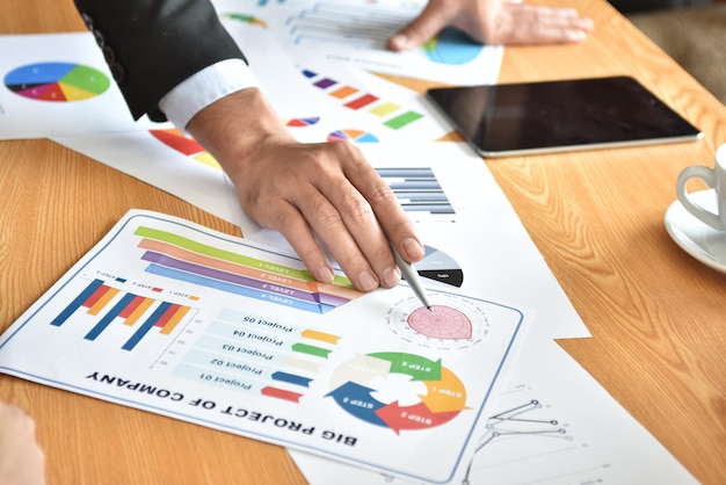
How far is the black tablet from me, looking through this camera? Reply in plain English. -> Estimated at 47 inches.
Is the white shirt cuff set back farther from the camera than the pen? -> yes
Which is the closer of the two, pixel (x=93, y=234) or pixel (x=229, y=406)? Reply in plain English. -> Pixel (x=229, y=406), I think.
How far is the pen at (x=411, y=277) located from the black tablet at (x=559, y=116)? Reply in plain English. -> I'd say 12 inches.
Is pixel (x=528, y=172) out past 20 inches from the camera? -> yes
